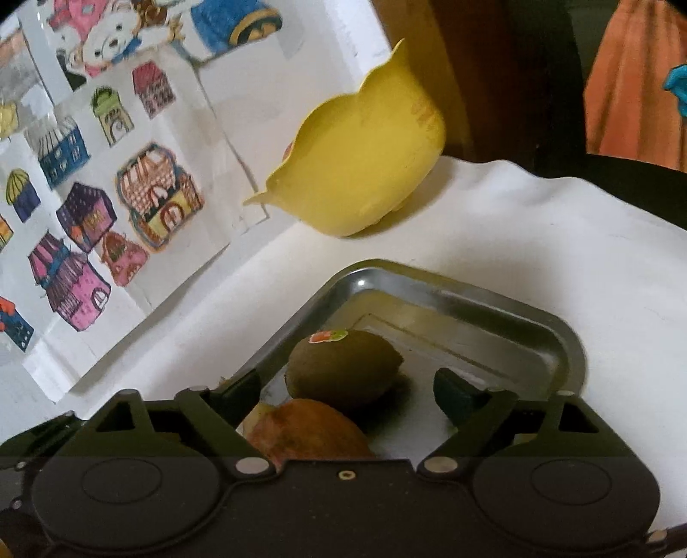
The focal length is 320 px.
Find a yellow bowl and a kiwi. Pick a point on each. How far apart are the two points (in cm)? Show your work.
Yellow bowl: at (366, 148), depth ~ 21.2 cm
Kiwi: at (347, 372), depth ~ 14.6 cm
Gap across the image ~ 14.1 cm
Depth gap = 21.2 - 14.6 = 6.6 cm
Total distance = sqrt(gap across the image**2 + depth gap**2) = sqrt(14.1**2 + 6.6**2) = 15.6 cm
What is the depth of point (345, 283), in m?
0.259
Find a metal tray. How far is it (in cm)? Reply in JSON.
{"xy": [497, 341], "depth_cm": 17.9}
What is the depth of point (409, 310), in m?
0.225
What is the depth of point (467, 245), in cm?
25.0
